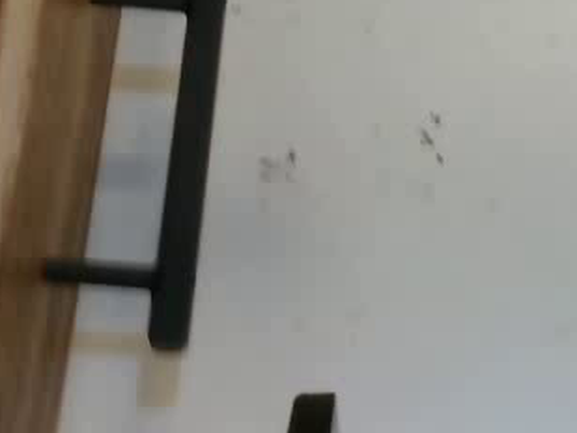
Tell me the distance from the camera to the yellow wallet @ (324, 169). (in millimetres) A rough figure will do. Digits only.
Yellow wallet not found
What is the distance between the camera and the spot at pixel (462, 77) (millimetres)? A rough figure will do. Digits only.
528
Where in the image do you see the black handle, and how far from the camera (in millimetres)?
(185, 144), 445 millimeters
